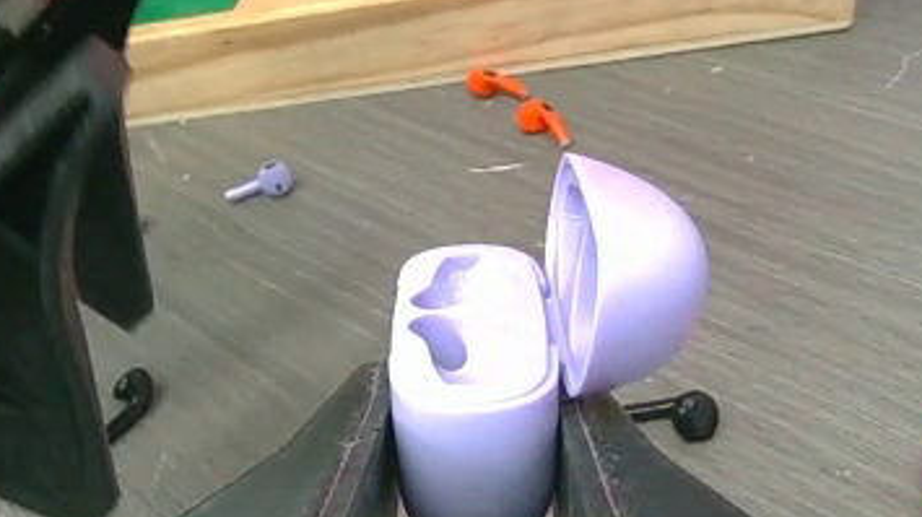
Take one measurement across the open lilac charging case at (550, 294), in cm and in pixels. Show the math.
Real size ≈ 4.7 cm
Opposite edges: (401, 482), (642, 180)
Apparent size = sqrt((642 - 401)^2 + (482 - 180)^2) = 386 px
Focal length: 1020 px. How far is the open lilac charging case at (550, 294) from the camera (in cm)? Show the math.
Depth = focal length * real size / apparent size = 1020 * 4.7 / 386 = 12.4 cm
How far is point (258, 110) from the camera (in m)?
0.54
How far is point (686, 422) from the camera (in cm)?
33.0
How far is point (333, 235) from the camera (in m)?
0.45
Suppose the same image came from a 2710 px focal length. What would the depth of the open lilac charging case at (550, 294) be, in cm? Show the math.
Depth = focal length * real size / apparent size = 2710 * 4.7 / 386 = 33.0 cm
